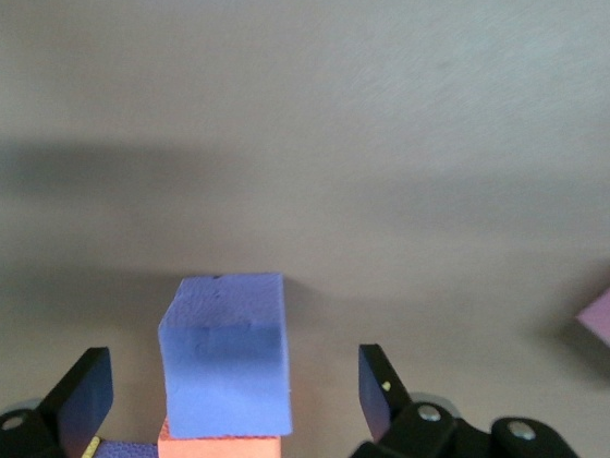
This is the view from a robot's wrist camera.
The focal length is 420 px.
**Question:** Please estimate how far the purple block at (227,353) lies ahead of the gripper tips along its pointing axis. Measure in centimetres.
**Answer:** 1.8cm.

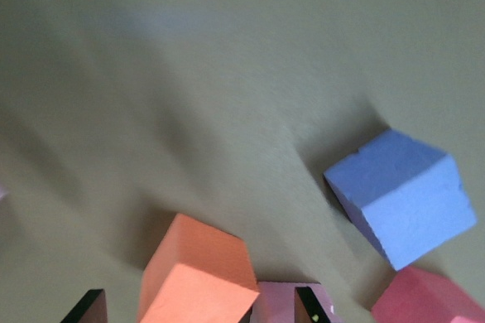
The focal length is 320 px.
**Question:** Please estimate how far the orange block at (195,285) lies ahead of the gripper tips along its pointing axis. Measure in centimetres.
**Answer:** 3.1cm.

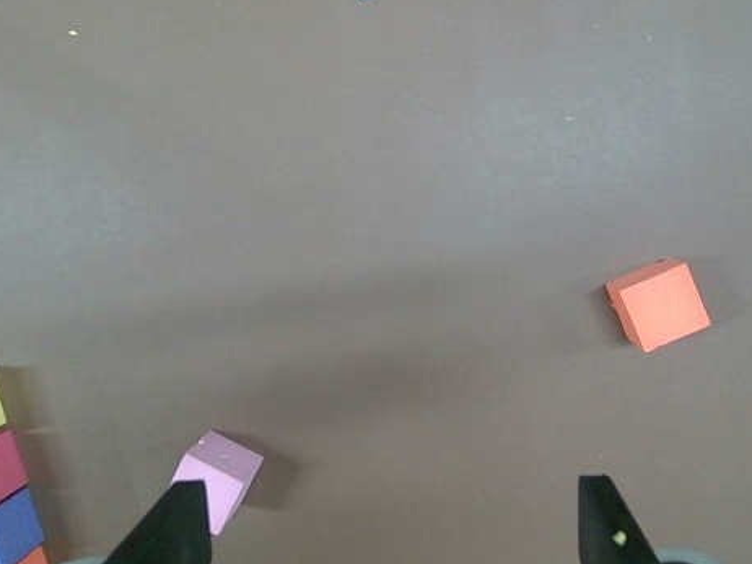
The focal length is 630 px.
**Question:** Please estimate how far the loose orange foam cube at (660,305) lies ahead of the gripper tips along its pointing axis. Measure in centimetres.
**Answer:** 37.2cm.

